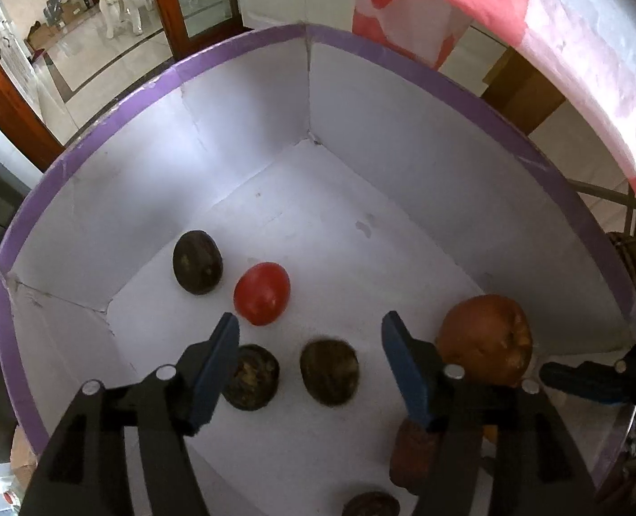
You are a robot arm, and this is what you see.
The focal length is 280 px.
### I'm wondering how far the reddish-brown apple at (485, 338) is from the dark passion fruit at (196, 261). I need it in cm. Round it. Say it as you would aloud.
Eighteen centimetres.

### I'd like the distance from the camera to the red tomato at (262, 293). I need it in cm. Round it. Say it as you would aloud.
Seventeen centimetres.

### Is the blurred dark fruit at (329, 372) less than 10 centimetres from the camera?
No.

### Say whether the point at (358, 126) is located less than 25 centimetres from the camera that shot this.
Yes.

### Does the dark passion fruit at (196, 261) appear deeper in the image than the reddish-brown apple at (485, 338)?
Yes.

